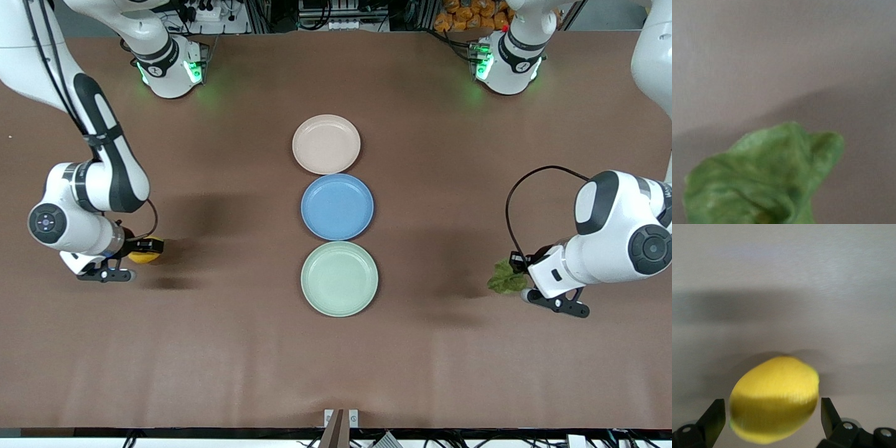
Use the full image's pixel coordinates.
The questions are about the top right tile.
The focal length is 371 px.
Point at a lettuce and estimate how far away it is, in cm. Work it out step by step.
Pixel: (765, 200)
Edge pixels: (683, 193), (811, 209)
Size in the image = √((811 − 683)² + (209 − 193)²) = 129 px
Actual size ≈ 5.8 cm
Depth = focal length × actual size / size in the image = 371 × 5.8 / 129 = 16.7 cm
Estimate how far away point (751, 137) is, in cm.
17.2
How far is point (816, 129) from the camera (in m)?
0.29
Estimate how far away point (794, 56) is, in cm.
27.7
